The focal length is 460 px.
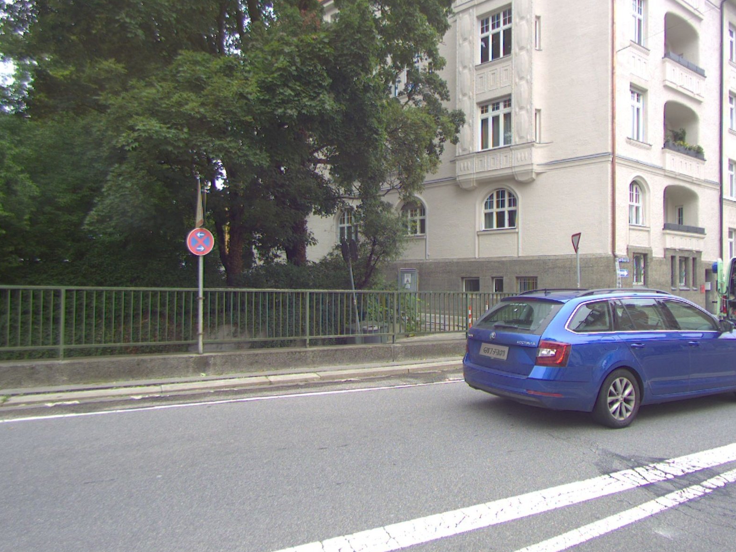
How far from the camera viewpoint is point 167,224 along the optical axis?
1236 centimetres

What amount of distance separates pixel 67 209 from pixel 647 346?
1273 cm

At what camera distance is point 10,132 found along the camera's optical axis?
39.5 feet

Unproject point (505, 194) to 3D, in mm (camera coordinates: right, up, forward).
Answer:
(6494, 3687, 21652)

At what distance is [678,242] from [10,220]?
25208mm

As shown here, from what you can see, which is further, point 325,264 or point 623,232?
point 623,232

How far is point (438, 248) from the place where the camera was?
23.5 metres

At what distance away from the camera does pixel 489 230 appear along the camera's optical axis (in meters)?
21.7

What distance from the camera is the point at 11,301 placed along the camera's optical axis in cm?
1143

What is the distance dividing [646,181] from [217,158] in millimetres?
19071

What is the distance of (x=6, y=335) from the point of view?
1118cm

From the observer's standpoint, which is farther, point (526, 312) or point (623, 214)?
point (623, 214)

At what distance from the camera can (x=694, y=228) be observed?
870 inches

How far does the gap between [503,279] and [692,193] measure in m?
10.8

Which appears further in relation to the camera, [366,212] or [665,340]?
[366,212]

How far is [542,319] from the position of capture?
483cm

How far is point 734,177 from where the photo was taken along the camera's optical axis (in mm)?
25201

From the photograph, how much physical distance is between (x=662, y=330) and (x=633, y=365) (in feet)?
2.24

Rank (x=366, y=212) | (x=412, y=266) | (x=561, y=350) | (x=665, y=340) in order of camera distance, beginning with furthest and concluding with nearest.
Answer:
(x=412, y=266) → (x=366, y=212) → (x=665, y=340) → (x=561, y=350)

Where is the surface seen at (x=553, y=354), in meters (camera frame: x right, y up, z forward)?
(1.87, -0.76, 4.62)

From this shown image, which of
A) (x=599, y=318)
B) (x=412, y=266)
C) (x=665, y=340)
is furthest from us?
(x=412, y=266)

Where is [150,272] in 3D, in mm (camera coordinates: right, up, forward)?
(-5857, 78, 12616)

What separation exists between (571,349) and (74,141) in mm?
11888
